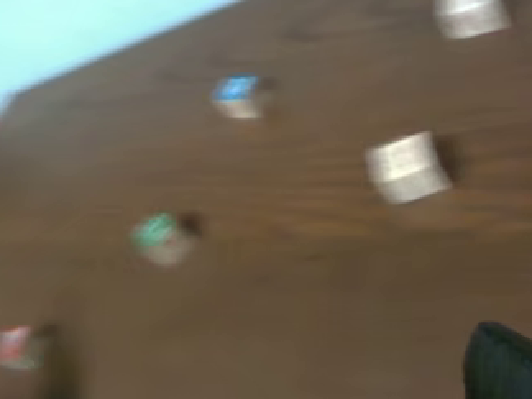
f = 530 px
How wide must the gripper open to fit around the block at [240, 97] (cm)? 5.1 cm
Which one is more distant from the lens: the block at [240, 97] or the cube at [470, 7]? the block
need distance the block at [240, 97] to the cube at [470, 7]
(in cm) 20.3 cm
